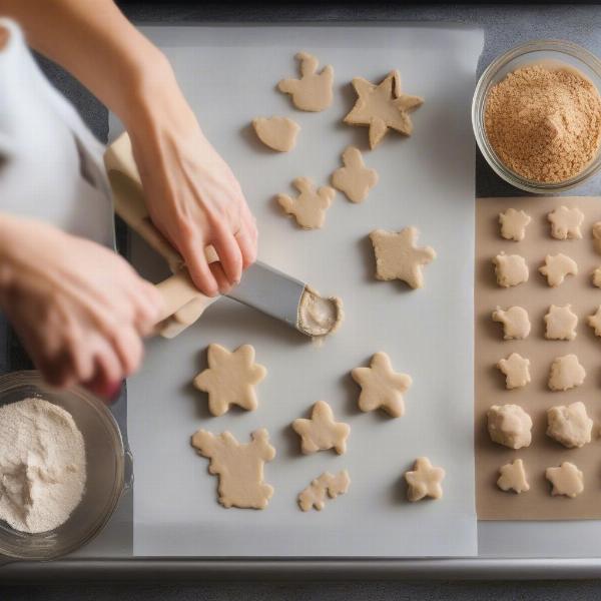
From where the picture was taken, the white parchment paper at pixel 328,266 is about ninety-two centimetres away.
Point 460,224 is at a depth of ninety-two centimetres.
Point 460,224 and the star-shaped dough cutout at pixel 382,107 are eleven centimetres apart.
